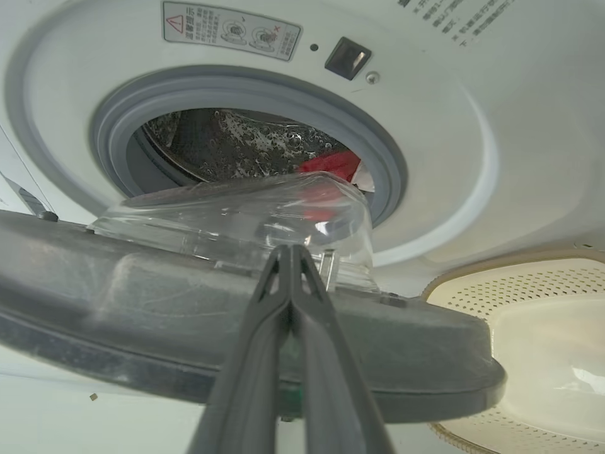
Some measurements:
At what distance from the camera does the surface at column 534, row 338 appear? 0.420 m
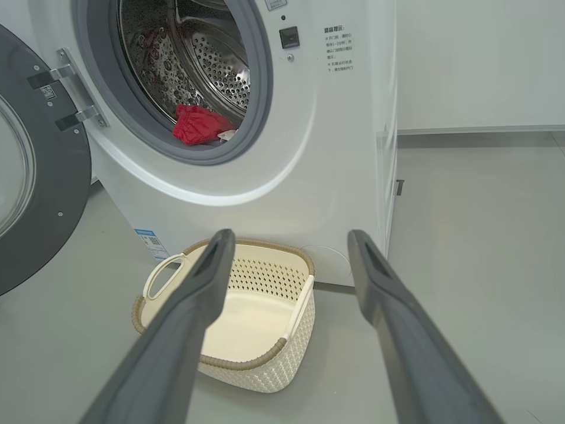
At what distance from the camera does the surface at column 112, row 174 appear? 0.577 m
